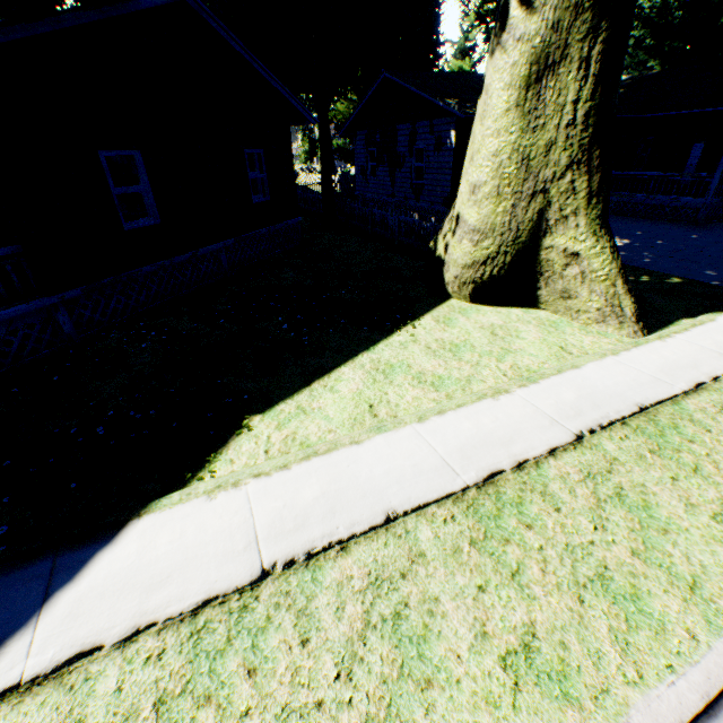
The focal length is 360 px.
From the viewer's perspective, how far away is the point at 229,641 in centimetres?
278

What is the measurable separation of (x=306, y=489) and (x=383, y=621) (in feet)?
5.04

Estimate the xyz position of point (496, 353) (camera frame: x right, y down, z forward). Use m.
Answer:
(2.52, -0.16, 6.76)

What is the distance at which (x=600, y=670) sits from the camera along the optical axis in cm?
255

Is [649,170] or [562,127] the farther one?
[649,170]

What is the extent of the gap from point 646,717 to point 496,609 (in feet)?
3.27

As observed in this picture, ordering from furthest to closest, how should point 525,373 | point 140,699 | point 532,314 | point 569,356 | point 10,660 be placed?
1. point 532,314
2. point 569,356
3. point 525,373
4. point 10,660
5. point 140,699

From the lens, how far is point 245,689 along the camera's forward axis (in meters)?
2.52

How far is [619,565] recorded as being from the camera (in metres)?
3.18

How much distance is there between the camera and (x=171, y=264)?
9.70 m

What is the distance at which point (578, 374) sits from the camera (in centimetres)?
586

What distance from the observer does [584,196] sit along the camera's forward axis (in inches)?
284

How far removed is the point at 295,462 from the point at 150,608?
186 cm

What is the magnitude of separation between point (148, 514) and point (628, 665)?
435cm

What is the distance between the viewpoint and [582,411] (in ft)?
16.5

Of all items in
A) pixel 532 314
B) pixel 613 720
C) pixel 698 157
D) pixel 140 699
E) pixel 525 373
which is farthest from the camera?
pixel 698 157

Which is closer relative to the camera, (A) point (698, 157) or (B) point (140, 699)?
(B) point (140, 699)

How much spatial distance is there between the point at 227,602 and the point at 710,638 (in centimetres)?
373

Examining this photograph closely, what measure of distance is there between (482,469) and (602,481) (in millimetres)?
1263

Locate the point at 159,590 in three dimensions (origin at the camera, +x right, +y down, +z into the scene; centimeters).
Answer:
(-175, 198, 313)

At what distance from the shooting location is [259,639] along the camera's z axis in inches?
109

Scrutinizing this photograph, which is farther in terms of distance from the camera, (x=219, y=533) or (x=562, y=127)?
(x=562, y=127)

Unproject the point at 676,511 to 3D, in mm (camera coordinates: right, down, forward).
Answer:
(3155, 1501, 3625)
